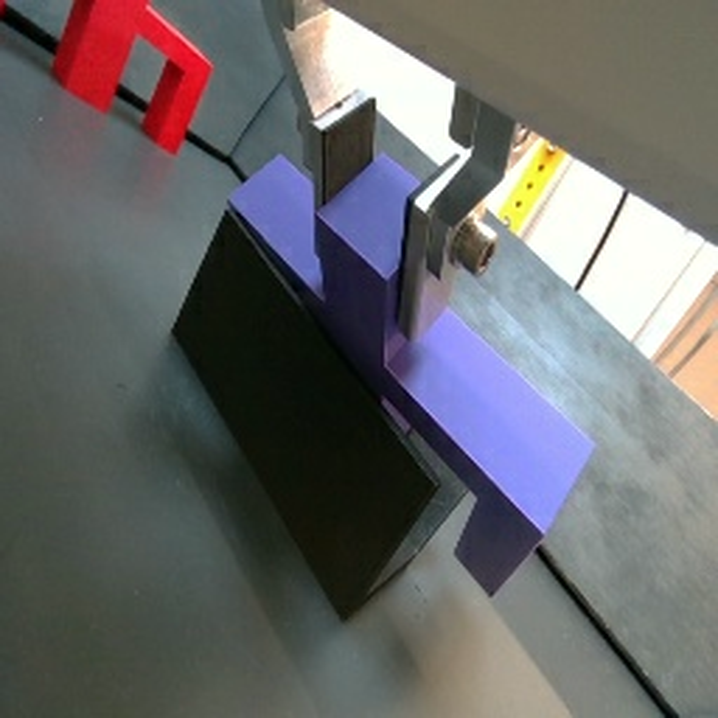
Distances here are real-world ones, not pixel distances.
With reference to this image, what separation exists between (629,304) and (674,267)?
49 mm

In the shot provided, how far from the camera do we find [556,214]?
1.863ft

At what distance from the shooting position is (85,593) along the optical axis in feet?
0.322

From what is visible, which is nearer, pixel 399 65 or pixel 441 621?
pixel 441 621

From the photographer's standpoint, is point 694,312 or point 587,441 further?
point 694,312

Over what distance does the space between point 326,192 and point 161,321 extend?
0.101 meters

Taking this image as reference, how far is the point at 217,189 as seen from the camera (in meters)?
0.409

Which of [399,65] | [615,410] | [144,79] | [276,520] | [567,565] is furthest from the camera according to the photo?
[399,65]

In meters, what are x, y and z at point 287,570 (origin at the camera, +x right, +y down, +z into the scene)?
(-0.021, 0.052, 0.146)

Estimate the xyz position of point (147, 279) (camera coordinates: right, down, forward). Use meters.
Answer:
(-0.098, -0.030, 0.212)

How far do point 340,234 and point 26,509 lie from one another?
9.6cm

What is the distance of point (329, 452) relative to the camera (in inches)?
6.03

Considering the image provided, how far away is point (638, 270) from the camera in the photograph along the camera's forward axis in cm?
48.6

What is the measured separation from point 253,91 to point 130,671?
0.541 m

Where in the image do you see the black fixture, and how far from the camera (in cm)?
[309,422], 15.8 cm

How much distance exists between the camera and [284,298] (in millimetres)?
165

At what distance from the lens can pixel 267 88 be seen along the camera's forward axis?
0.562 meters

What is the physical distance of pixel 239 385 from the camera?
174 mm
